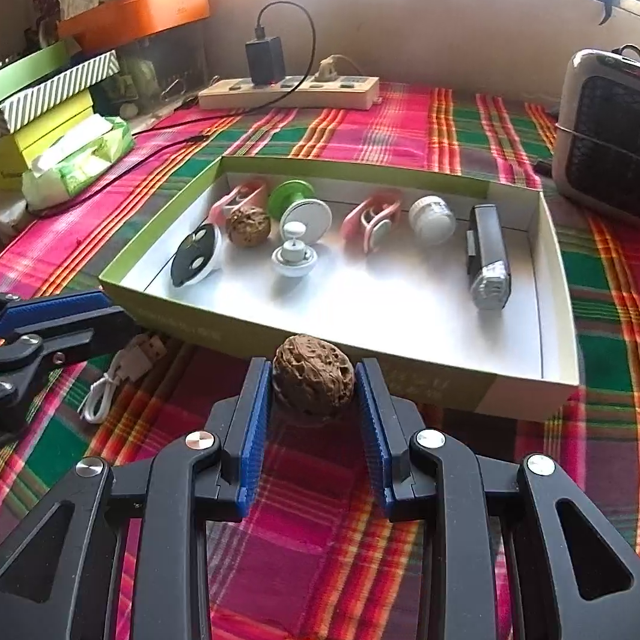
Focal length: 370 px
Does the width of the wrinkled brown walnut exceed 1.3 cm?
Yep
Which of these two is further from the camera: the wrinkled brown walnut, the tissue pack?
The tissue pack
How far into the scene is the power strip, counting from the camera?
41.5 cm
